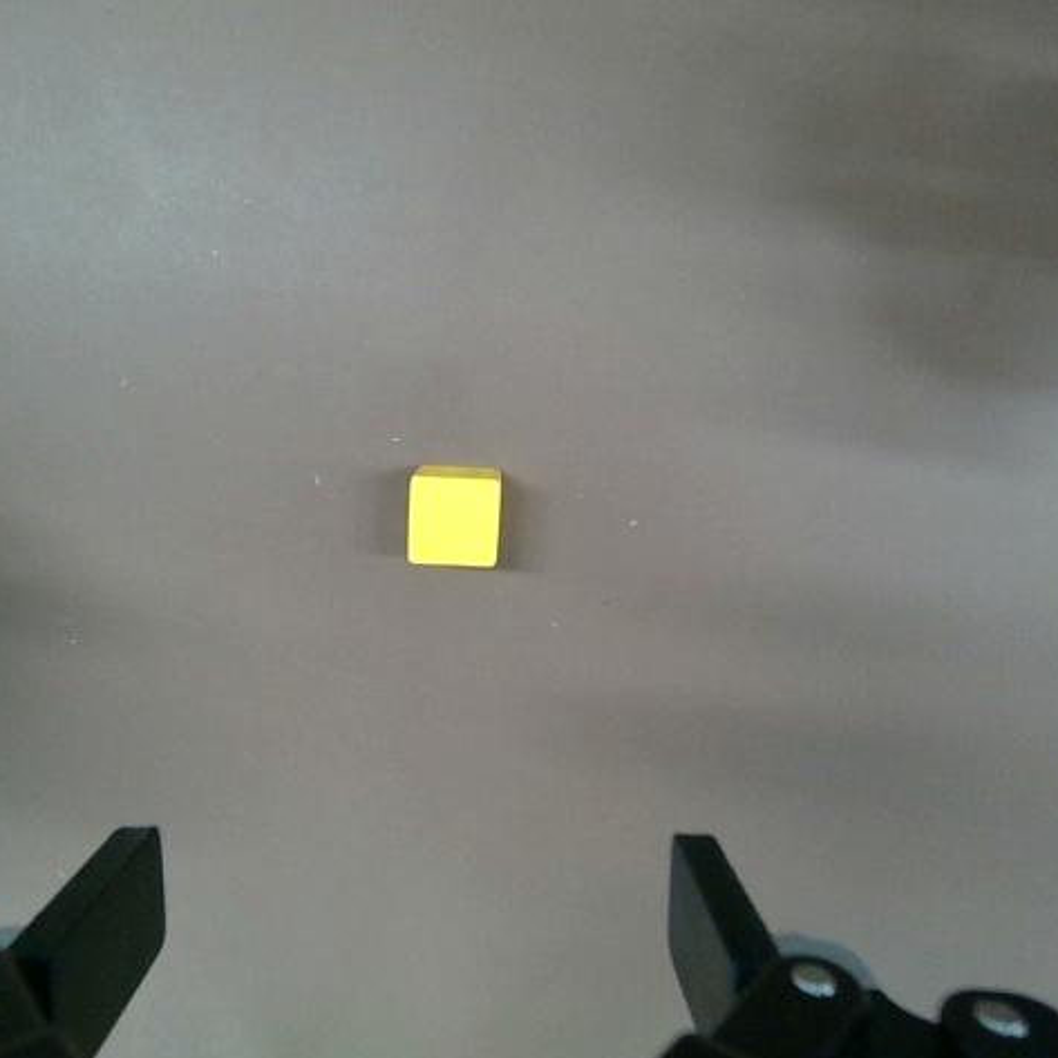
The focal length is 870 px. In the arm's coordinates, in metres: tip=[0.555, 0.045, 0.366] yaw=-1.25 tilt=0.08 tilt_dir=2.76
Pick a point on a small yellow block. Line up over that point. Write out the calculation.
Small yellow block: at (455, 513)
Going straight down, the gripper lands at: (487, 543)
Offset right in the picture ≈ -0.017 m
Offset up in the picture ≈ 0.017 m
Picture right, in the arm's axes = (cos(yaw), sin(yaw)) = (cos(-1.25), sin(-1.25)) = (0.315, -0.949)
Picture up, in the arm's axes = (-sin(yaw), cos(yaw)) = (0.949, 0.315)
Move = offset right · picture right + offset up · picture up = -0.017 · (0.315, -0.949) + 0.017 · (0.949, 0.315) = (0.011, 0.021) m
New position = tip + move = (0.555, 0.045) + (0.011, 0.021) = (0.566, 0.066) m
Length of the move = √(0.011² + 0.021²) = 0.024 m
Lined up before the move (within 0.02 m)? 0.024 ≥ 0.02, so no
